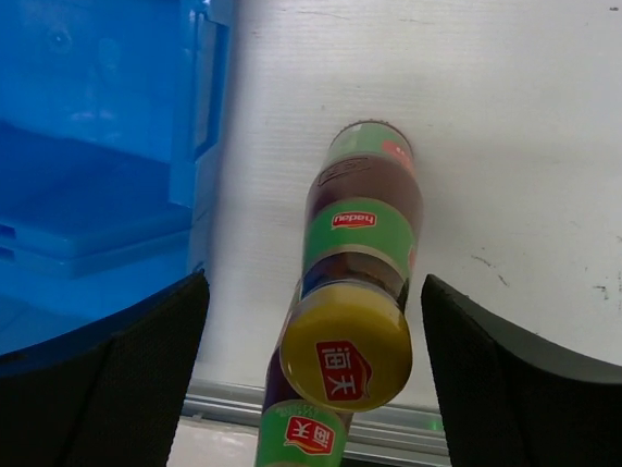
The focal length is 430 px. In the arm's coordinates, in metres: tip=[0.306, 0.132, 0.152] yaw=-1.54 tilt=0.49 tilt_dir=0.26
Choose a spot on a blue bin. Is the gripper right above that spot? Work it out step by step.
Blue bin: pixel (106, 60)
Spot straight below the gripper: (313, 283)
Gap right in the image ~ -0.154 m
Gap up in the image ~ 0.071 m
Image right, in the arm's axes = (cos(yaw), sin(yaw)) = (cos(-1.54), sin(-1.54)) = (0.031, -1.000)
Image up, in the arm's axes = (-sin(yaw), cos(yaw)) = (1.000, 0.031)
Move = gap right * image right + gap up * image up = -0.154 * (0.031, -1.000) + 0.071 * (1.000, 0.031) = (0.066, 0.156) m
Target = tip + move = (0.306, 0.132) + (0.066, 0.156) = (0.372, 0.288) m
Distance to move = sqrt(0.066**2 + 0.156**2) = 0.169 m
Lined up (within 0.02 m)? 0.169 >= 0.02, so no
